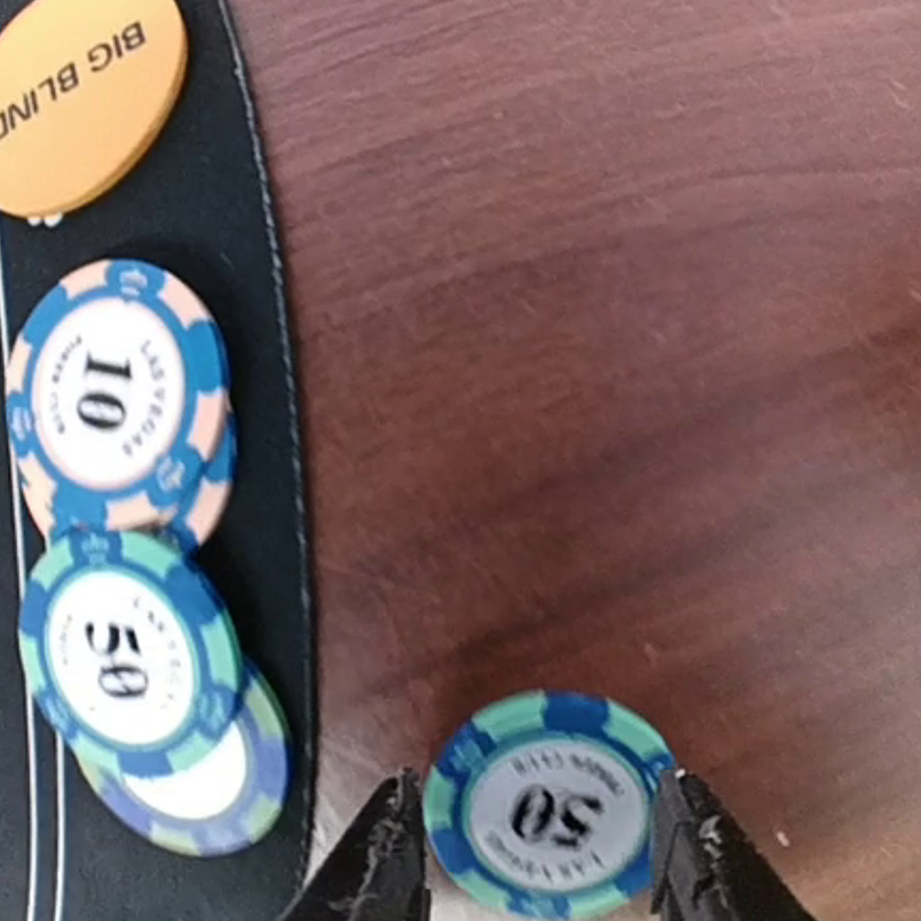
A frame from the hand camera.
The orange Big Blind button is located 0.138 m from the end effector's fingertips.
